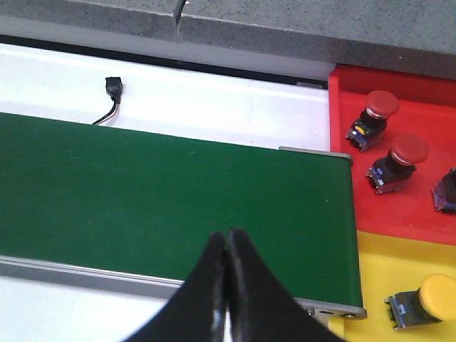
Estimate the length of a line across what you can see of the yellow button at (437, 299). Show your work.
Physical size ≈ 3.5 cm
Endpoints: (437, 273), (437, 318)
Size in pixels = 318 − 273 = 45 px
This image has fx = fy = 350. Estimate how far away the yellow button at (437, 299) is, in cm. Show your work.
Depth = focal length × physical size ÷ size in pixels = 350 × 3.5 ÷ 45 = 27.2 cm
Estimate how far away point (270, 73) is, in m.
0.526
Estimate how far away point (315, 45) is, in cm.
45.3
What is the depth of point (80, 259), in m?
0.298
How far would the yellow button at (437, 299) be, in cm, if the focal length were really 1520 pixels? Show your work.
Depth = focal length × physical size ÷ size in pixels = 1520 × 3.5 ÷ 45 = 118.2 cm
